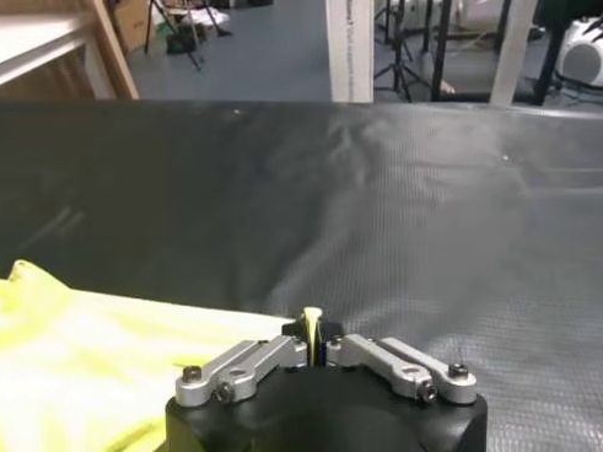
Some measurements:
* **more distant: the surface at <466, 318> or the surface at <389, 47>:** The surface at <389, 47>.
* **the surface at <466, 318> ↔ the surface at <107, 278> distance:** 9.4 inches.
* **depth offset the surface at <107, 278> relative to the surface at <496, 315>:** 1.9 inches.
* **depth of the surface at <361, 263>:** 10.7 inches.
